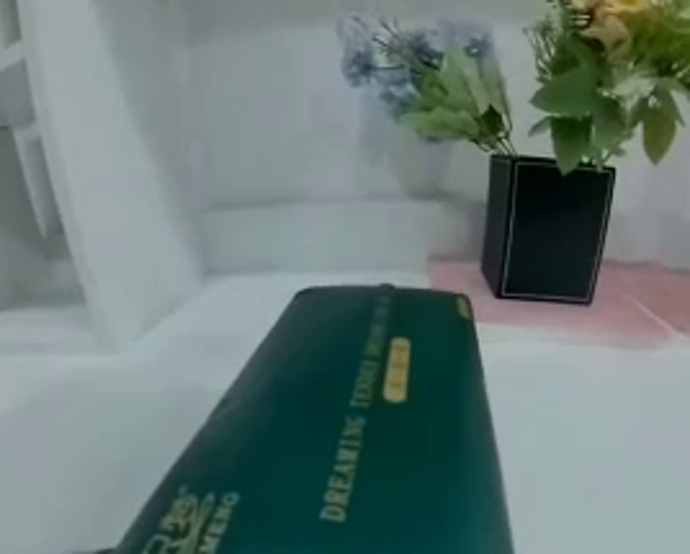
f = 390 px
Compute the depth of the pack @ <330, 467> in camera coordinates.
0.093 metres
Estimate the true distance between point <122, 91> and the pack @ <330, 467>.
0.385 metres
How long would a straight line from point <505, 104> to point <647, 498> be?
0.335 metres
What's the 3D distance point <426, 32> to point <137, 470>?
0.431 metres
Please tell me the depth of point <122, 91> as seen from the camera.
0.330 metres
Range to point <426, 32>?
0.365 metres
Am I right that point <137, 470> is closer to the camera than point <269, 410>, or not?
No
